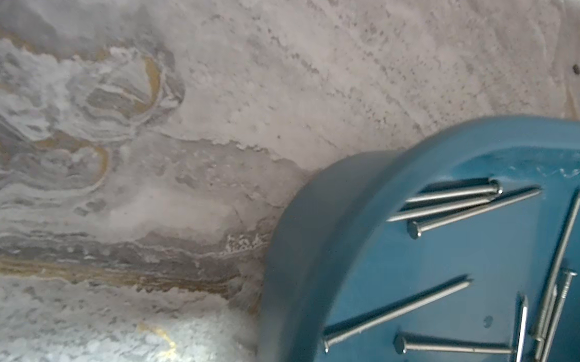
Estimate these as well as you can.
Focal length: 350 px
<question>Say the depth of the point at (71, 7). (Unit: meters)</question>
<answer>The point at (71, 7) sits about 0.098 meters away.</answer>
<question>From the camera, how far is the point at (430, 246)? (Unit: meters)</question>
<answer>0.136 meters, roughly.</answer>
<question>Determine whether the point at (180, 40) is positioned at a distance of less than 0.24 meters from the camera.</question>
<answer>yes</answer>
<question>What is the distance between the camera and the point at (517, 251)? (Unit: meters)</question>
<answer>About 0.149 meters.</answer>
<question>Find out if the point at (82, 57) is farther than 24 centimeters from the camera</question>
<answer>no</answer>
